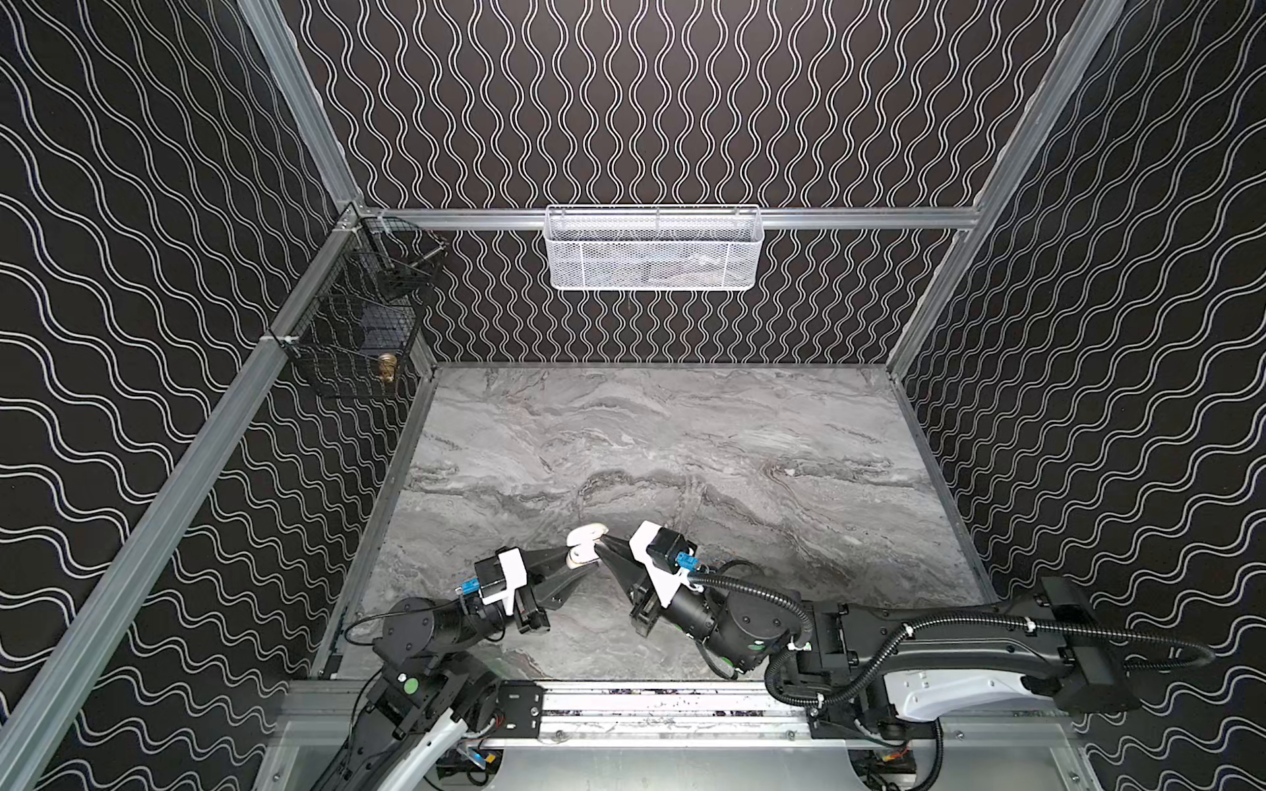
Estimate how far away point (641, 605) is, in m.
0.517
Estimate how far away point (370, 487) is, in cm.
102.8
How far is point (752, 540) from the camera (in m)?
0.940
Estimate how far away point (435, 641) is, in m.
0.498
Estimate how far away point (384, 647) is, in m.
0.496
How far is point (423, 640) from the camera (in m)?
0.489
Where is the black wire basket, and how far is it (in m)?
(368, 294), 1.018 m
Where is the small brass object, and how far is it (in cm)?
(388, 361), 83.4 cm
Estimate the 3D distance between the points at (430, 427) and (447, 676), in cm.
67.5
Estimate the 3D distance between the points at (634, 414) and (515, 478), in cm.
30.2
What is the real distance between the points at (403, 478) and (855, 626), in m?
0.903
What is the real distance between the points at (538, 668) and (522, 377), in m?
0.663
